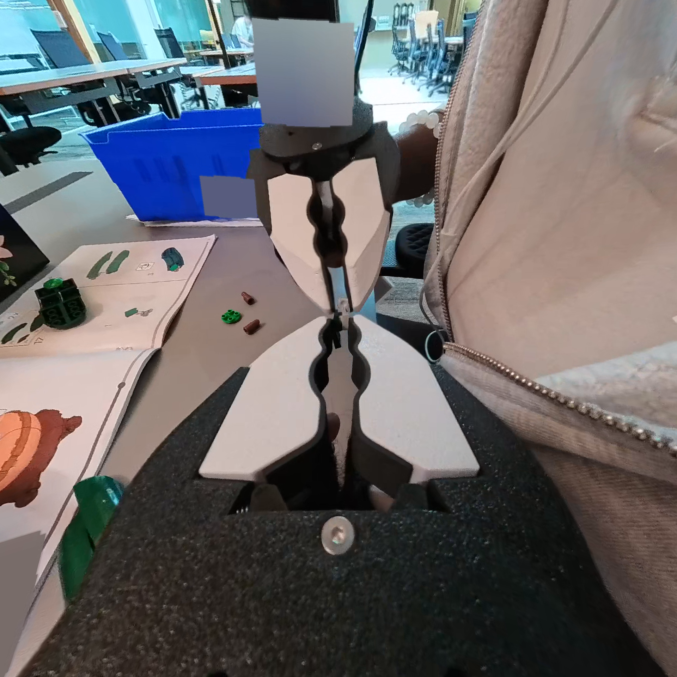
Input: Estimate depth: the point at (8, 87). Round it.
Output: roughly 1.5m
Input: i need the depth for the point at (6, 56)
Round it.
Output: roughly 3.3m
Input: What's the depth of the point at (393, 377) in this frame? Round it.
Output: roughly 0.1m
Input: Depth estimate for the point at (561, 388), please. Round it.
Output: roughly 0.1m
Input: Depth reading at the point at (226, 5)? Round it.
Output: roughly 4.5m
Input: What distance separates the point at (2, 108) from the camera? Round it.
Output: roughly 2.0m
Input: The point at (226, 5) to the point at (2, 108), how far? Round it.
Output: roughly 4.5m
